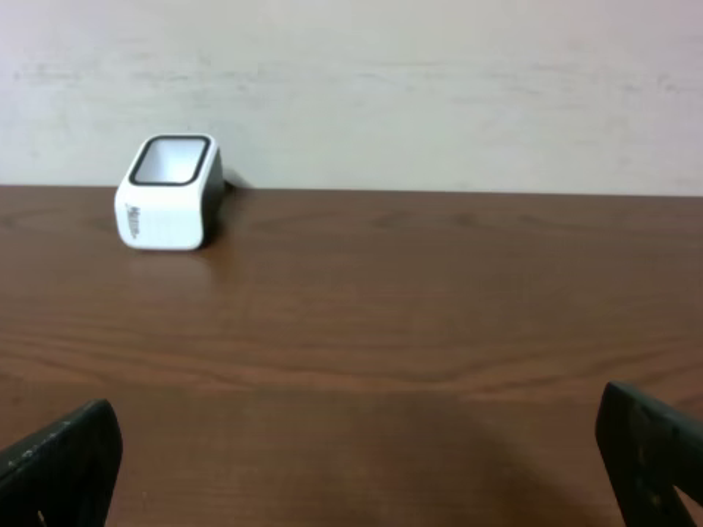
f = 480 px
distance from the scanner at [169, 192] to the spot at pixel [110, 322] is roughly 13.9 cm
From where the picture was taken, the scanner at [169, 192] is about 45.7 cm away.
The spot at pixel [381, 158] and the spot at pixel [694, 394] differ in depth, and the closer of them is the spot at pixel [694, 394].
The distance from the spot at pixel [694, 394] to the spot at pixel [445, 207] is 31.6 cm.
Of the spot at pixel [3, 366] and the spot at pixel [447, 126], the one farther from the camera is the spot at pixel [447, 126].
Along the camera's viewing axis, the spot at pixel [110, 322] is 38.5 cm out.
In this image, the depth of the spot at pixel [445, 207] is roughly 56.6 cm.
